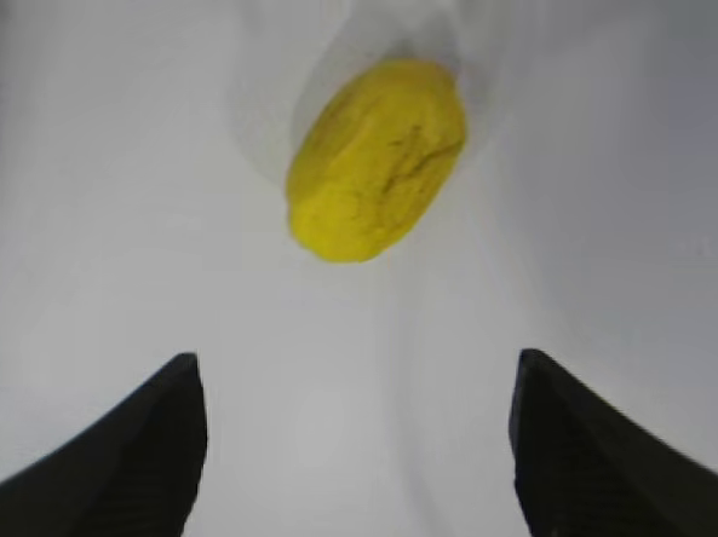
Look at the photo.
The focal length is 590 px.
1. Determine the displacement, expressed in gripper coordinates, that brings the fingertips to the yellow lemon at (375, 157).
right by 0.008 meters, up by 0.028 meters, forward by 0.085 meters
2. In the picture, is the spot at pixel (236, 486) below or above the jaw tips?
below
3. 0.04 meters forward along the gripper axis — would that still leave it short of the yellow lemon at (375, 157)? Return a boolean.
true
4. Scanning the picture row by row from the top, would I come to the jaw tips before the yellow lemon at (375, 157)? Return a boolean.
false
